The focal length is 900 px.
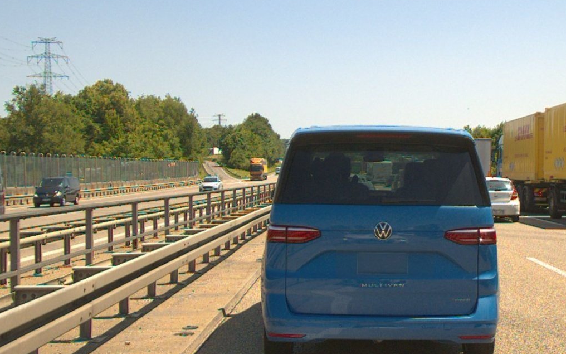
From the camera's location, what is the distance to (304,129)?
23.5 ft

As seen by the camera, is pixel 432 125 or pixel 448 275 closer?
pixel 448 275

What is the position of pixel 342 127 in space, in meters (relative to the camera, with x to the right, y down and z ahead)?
(0.50, -0.39, 7.45)

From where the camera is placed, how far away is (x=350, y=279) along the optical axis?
6.66 meters

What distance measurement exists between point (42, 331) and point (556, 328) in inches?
215

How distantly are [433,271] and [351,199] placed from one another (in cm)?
80

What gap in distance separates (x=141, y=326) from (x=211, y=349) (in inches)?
42.8

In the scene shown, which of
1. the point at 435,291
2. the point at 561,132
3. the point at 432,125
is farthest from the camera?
the point at 561,132

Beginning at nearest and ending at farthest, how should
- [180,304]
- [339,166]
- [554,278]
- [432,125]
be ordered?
[432,125] < [339,166] < [180,304] < [554,278]

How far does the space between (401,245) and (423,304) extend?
0.44m

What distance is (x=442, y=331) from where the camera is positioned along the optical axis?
21.4ft

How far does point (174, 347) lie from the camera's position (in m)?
7.58

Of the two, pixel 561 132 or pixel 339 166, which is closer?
pixel 339 166

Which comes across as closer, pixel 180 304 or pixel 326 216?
pixel 326 216

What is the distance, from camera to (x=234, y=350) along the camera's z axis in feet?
25.8

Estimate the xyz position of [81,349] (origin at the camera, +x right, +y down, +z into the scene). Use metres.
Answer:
(-1.63, 1.34, 7.55)

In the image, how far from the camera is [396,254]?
22.2ft

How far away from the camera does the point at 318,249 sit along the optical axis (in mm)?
6699

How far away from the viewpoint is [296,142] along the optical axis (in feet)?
22.6

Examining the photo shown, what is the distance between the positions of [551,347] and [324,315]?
2363 mm

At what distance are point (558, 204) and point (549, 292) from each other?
72.0 ft

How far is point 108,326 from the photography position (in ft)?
28.5

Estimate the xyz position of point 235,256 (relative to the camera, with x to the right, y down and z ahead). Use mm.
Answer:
(-826, 1327, 15906)
